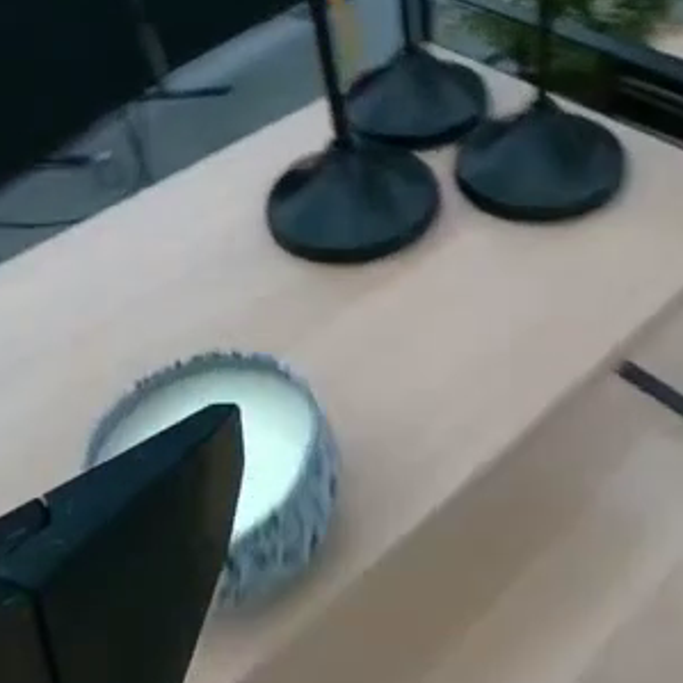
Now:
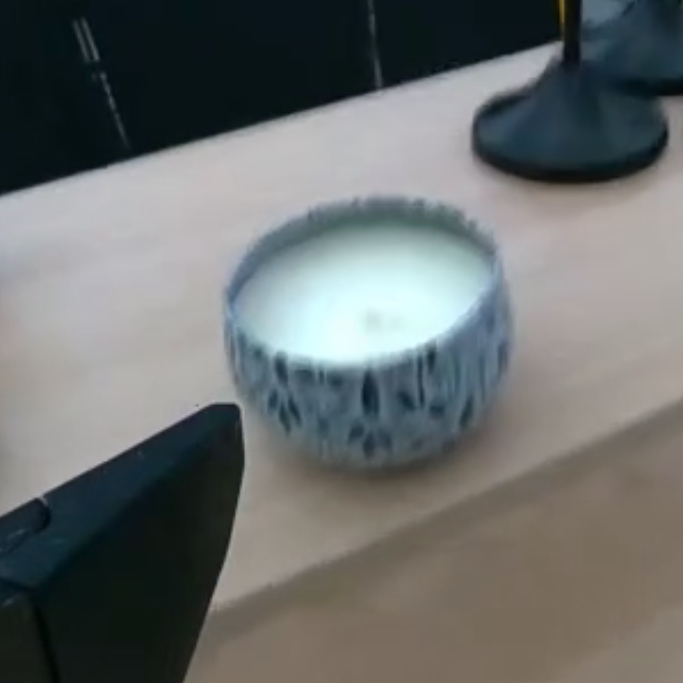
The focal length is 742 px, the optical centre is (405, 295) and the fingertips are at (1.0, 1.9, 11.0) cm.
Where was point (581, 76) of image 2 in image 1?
[357, 156]
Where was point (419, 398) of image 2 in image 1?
[271, 554]
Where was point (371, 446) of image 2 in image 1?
[240, 600]
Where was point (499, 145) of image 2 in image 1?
[294, 233]
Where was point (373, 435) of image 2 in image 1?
[240, 592]
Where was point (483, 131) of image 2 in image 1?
[276, 218]
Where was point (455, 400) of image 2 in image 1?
[302, 541]
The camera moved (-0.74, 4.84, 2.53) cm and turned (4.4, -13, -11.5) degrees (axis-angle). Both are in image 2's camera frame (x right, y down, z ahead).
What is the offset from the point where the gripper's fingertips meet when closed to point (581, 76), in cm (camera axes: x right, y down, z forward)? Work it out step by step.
Same point in image 1: (357, 156)
Lens distortion: small
Corrected for the turn = (357, 156) rotated by (-4.4, 13, 11.5) degrees = (548, 223)
Disparity in y = 223 − 76 = 147 px
Pixels from centre = 223 − 295 = -72 px
Depth = (focal length × move down − pixels from centre × move ahead) ÷ disparity = (742 × 4.84 − (-72) × 2.53) ÷ 147 = (3591.28 − (-182.16)) ÷ 147 = 3773.44 ÷ 147 = 25.7 cm
Right of the camera = (x − centre x) × depth ÷ focal length = (581 − 405) × 25.7 ÷ 742 = 6.1 cm
Down from the camera = (y − centre y) × depth ÷ focal length = (76 − 295) × 25.7 ÷ 742 = -7.6 cm
From the fingertips = (right, down, depth) − fingertips = (6.1, -7.6, 25.7) − (1.0, 1.9, 11.0) = (5.1, -9.5, 14.7) cm
Between the fingers? no
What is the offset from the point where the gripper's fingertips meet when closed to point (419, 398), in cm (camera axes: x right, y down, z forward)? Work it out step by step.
Same point in image 1: (271, 554)
Lens distortion: small
Corrected for the turn = (271, 554) rotated by (-4.4, 13, 11.5) degrees = (384, 597)
Disparity in y = 597 − 398 = 199 px
Pixels from centre = 597 − 295 = 302 px
Depth = (focal length × move down − pixels from centre × move ahead) ÷ disparity = (742 × 4.84 − 302 × 2.53) ÷ 199 = (3591.28 − 764.06) ÷ 199 = 2827.22 ÷ 199 = 14.2 cm
Right of the camera = (x − centre x) × depth ÷ focal length = (419 − 405) × 14.2 ÷ 742 = 0.3 cm
Down from the camera = (y − centre y) × depth ÷ focal length = (398 − 295) × 14.2 ÷ 742 = 2.0 cm
From the fingertips = (right, down, depth) − fingertips = (0.3, 2.0, 14.2) − (1.0, 1.9, 11.0) = (-0.7, 0.1, 3.2) cm
Between the fingers? no
